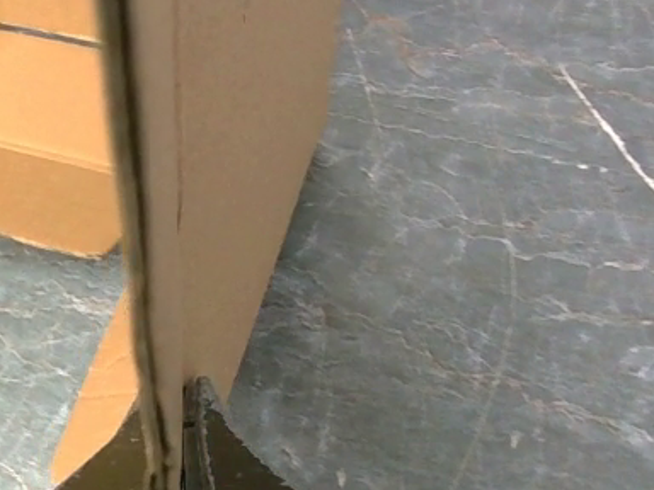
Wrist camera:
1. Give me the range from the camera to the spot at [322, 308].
approx. 27.6 centimetres
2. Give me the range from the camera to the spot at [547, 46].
approx. 33.4 centimetres
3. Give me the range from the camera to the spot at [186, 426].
approx. 11.2 centimetres
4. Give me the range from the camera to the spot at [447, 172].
approx. 30.4 centimetres
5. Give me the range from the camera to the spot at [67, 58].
approx. 33.7 centimetres
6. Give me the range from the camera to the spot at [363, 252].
approx. 28.7 centimetres
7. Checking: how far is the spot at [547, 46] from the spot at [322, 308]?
approx. 15.0 centimetres
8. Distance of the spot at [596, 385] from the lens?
approx. 26.0 centimetres
